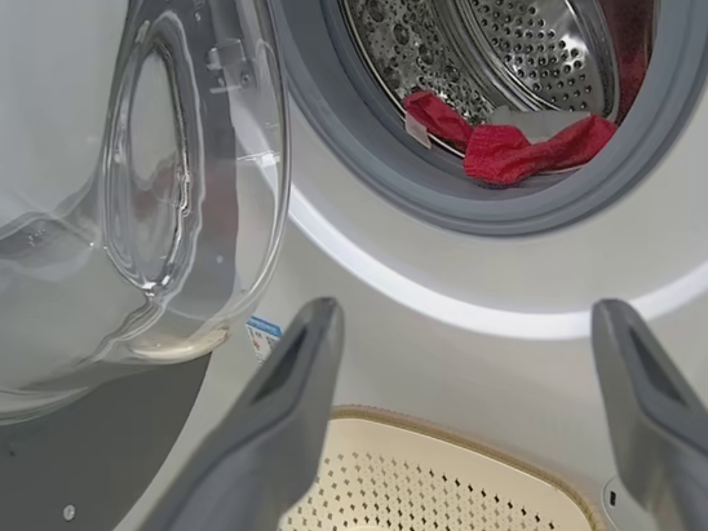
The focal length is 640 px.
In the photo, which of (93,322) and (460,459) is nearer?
(93,322)

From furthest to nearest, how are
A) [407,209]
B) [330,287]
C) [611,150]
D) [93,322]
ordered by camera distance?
[330,287] → [407,209] → [611,150] → [93,322]

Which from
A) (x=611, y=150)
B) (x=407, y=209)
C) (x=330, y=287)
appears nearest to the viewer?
(x=611, y=150)

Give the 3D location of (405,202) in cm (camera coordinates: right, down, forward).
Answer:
(3.8, -4.9, 48.1)

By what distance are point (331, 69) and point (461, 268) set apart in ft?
0.616

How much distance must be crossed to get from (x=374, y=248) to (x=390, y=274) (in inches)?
1.01

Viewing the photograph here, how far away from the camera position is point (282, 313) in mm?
642

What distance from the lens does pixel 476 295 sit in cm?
48.2

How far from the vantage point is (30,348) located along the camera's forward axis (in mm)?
260

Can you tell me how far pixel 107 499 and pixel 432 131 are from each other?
14.32 inches

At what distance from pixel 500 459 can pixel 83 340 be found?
1.083ft

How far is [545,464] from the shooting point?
0.510 metres

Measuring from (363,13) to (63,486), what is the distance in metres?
0.558

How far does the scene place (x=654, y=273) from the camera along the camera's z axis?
1.242 feet

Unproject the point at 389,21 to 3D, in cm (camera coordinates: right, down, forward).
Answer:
(4.0, -27.1, 72.0)

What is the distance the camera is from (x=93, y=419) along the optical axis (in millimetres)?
327

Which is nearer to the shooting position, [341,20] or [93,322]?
[93,322]

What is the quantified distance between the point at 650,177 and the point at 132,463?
1.085ft

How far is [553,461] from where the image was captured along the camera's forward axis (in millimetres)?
502

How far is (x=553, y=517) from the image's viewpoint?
1.507 feet

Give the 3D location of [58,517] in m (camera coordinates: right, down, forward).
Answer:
(-0.136, 0.116, 0.304)

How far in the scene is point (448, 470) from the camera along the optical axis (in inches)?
20.33

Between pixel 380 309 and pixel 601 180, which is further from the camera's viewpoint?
pixel 380 309
